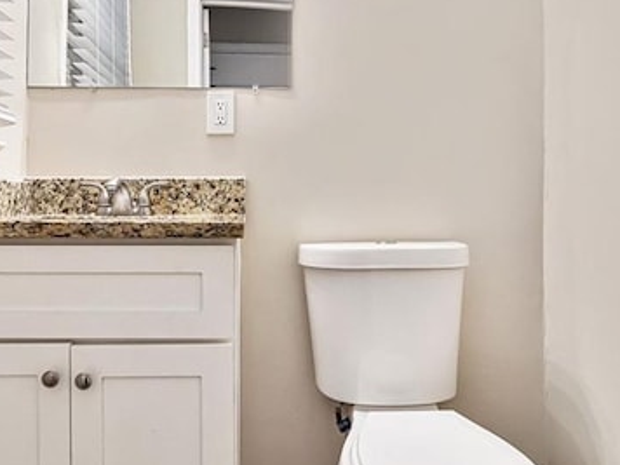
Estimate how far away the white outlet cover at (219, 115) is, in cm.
149.7
